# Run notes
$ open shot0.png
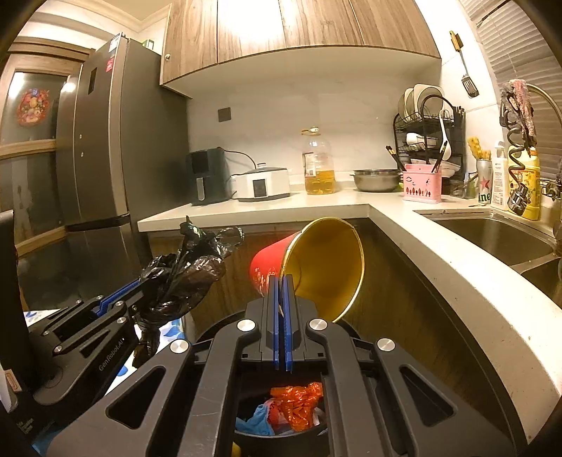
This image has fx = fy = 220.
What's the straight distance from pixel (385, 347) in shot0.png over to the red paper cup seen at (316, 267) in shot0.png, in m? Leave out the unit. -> 0.11
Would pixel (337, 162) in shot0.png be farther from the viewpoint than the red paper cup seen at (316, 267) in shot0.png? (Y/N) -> Y
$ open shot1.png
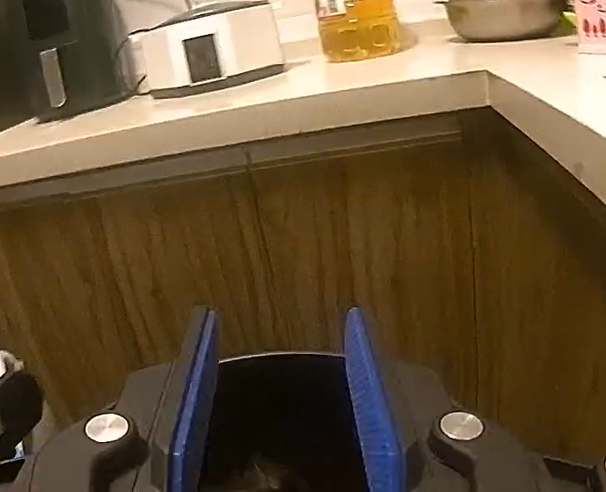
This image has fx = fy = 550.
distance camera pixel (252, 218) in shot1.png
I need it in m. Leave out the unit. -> 0.79
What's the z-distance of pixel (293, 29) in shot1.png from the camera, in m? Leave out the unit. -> 1.18
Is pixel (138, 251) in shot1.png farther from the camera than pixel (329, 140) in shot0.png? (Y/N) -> N
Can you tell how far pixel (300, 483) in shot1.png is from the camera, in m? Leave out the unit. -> 0.35
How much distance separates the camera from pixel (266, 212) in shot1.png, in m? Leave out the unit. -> 0.78
